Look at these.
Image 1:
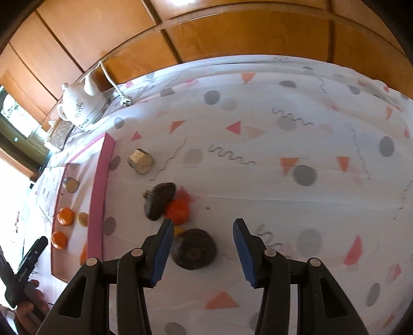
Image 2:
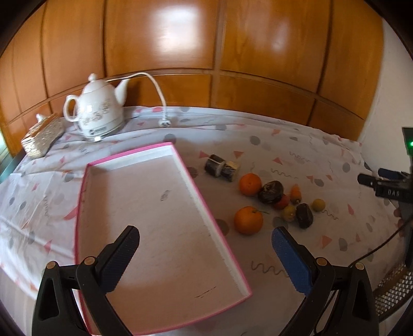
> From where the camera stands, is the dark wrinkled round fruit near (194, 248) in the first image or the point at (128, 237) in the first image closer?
The dark wrinkled round fruit near (194, 248) in the first image.
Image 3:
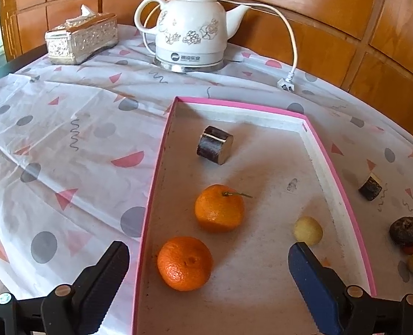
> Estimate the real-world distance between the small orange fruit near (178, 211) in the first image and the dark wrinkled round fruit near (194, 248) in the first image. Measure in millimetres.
Around 49 mm.
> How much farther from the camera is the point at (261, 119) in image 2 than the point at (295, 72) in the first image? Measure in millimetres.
272 mm.
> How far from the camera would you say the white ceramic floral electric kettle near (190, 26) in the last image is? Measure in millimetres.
Around 366 mm.
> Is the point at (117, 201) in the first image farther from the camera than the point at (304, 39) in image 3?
No.
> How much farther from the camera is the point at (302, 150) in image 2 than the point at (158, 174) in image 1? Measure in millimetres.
174 mm.
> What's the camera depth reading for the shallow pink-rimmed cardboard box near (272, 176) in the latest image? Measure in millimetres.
Around 251 mm.
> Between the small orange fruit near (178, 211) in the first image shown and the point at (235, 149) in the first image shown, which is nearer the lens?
The small orange fruit near (178, 211) in the first image shown.
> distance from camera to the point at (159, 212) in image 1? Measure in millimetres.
Around 173 mm.
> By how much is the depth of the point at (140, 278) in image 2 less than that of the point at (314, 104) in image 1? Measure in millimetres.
29 mm.
